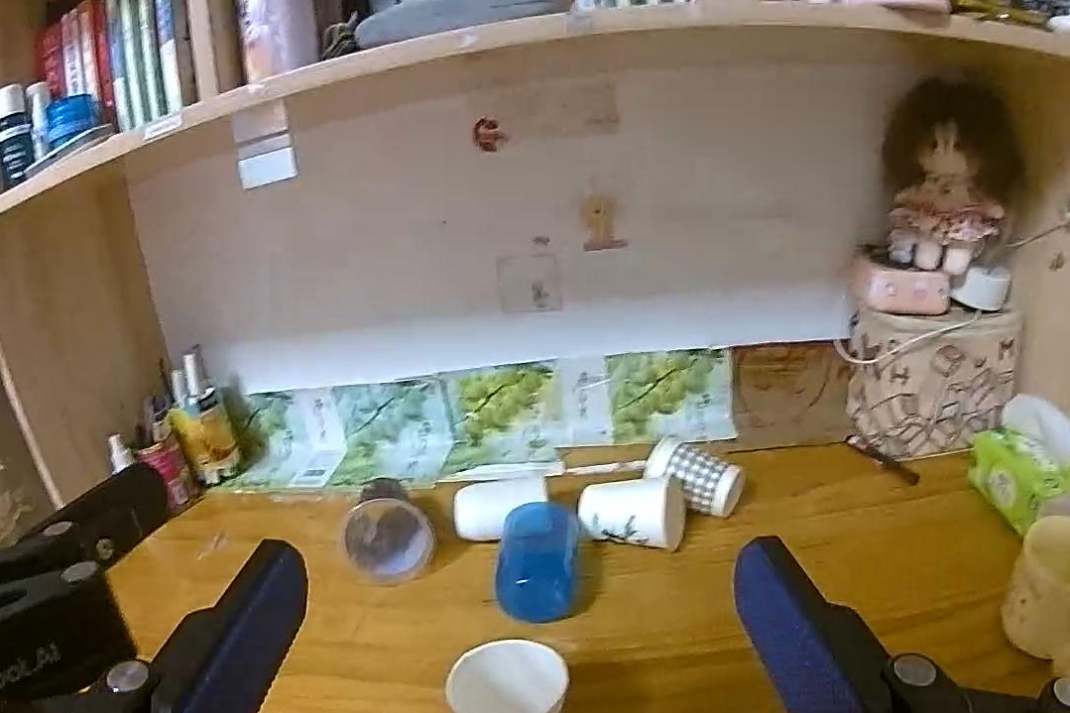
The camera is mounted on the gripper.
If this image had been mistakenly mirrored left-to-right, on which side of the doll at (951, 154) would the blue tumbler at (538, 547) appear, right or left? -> Right
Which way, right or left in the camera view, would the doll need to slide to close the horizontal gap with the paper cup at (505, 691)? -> Left
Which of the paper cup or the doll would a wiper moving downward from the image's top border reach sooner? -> The doll
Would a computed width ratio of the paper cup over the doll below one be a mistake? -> No
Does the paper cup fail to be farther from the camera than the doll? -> Yes
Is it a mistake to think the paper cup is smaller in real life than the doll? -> No
